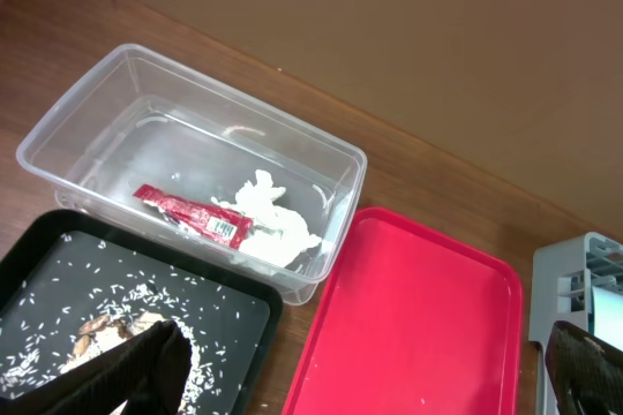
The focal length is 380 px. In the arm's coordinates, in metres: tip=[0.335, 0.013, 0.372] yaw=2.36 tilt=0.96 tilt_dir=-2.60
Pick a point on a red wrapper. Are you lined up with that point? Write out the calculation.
Red wrapper: at (218, 223)
Where the gripper would land if it went straight down: (253, 378)
Gap right in the image ≈ -0.064 m
Gap up in the image ≈ 0.167 m
Image right, in the arm's axes = (cos(yaw), sin(yaw)) = (cos(2.36), sin(2.36)) = (-0.710, 0.704)
Image up, in the arm's axes = (-sin(yaw), cos(yaw)) = (-0.704, -0.710)
Move = gap right × image right + gap up × image up = -0.064 × (-0.710, 0.704) + 0.167 × (-0.704, -0.710) = (-0.072, -0.164) m
New position = tip + move = (0.335, 0.013) + (-0.072, -0.164) = (0.263, -0.151) m
Length of the move = √((-0.072)² + (-0.164)²) = 0.179 m
Lined up (within 0.02 m)? 0.179 ≥ 0.02, so no
